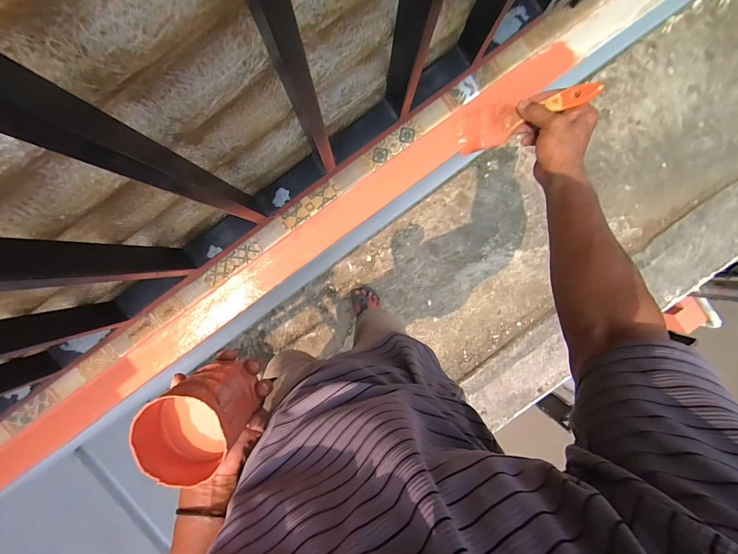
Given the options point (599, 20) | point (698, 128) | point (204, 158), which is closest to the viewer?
point (204, 158)

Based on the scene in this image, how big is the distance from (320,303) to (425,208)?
59.0cm

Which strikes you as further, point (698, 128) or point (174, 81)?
point (698, 128)

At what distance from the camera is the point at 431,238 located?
137.2 cm

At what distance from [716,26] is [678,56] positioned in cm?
24.1

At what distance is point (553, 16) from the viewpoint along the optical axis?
54.8cm

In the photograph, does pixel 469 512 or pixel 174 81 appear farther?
pixel 174 81

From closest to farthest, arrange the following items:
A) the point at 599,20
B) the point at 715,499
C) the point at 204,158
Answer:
the point at 715,499 → the point at 204,158 → the point at 599,20

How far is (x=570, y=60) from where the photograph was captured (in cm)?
55.8

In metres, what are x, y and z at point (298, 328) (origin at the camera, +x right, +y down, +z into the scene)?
(-0.297, 0.219, 1.387)

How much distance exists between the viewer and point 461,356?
1.409 meters

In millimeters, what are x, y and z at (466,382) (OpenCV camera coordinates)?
(414, 446, 1387)

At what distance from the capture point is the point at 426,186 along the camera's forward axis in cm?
133.2

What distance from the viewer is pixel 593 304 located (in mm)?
370

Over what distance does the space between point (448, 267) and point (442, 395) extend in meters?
0.984

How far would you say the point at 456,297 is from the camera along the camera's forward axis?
1.392 m

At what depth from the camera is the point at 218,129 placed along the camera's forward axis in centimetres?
30.8

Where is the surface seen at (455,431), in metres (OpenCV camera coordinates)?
(0.089, 0.159, 0.336)

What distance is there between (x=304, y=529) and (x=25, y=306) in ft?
1.171

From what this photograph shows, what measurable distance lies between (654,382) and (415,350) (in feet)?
0.938

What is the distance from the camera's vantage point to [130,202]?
0.314 meters

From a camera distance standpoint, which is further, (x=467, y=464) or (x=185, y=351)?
(x=185, y=351)

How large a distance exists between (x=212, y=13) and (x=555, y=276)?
1.471 feet
